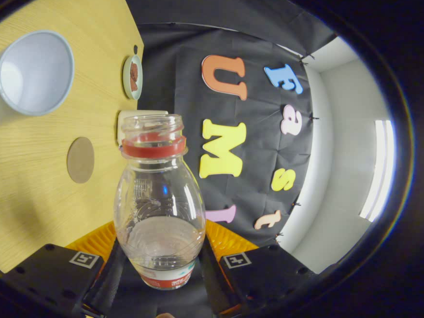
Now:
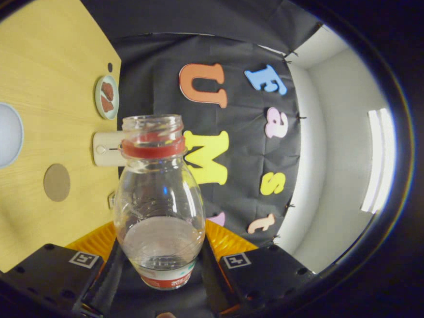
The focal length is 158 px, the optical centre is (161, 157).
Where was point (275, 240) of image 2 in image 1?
[277, 238]
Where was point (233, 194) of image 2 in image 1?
[245, 187]
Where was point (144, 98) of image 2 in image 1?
[166, 83]
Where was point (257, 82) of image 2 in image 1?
[275, 79]
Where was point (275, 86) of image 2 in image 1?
[292, 85]
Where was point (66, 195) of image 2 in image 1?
[89, 176]
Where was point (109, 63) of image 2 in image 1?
[135, 45]
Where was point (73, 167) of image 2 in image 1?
[98, 144]
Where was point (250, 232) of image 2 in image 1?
[257, 228]
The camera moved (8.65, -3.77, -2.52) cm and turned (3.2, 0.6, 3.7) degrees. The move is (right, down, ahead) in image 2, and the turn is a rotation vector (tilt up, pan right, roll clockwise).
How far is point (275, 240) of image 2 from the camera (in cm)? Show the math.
Same point in image 1: (277, 238)
Lens distortion: too large to triangulate
Depth by eye ≈ 100.0 cm
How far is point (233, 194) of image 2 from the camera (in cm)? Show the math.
Same point in image 1: (245, 187)
Lens distortion: too large to triangulate
Depth by eye ≈ 91.4 cm
